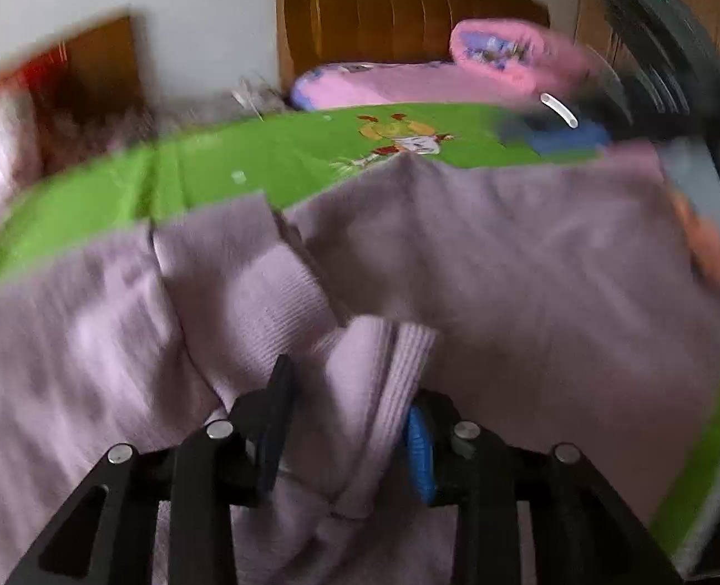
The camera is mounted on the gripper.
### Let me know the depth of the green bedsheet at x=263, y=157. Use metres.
approximately 0.30 metres

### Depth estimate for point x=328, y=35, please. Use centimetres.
approximately 110 centimetres

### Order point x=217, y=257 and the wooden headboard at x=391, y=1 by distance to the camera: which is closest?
point x=217, y=257

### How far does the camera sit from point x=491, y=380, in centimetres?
approximately 15 centimetres

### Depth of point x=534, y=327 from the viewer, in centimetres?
approximately 18 centimetres

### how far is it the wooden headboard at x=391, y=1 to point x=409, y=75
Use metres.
approximately 0.50 metres

